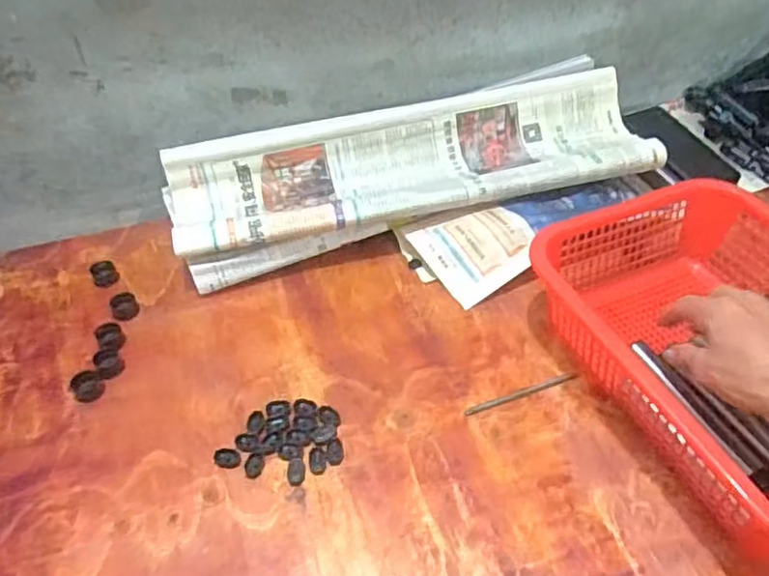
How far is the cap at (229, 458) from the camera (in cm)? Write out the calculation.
Endpoints: (213, 457), (241, 457)
Actual size: about 2.4 cm
Size in the image = 241 - 213 = 28 px
Focal length: about 640 px
Distance = focal length * actual size / size in the image = 640 * 2.4 / 28 = 54.9 cm
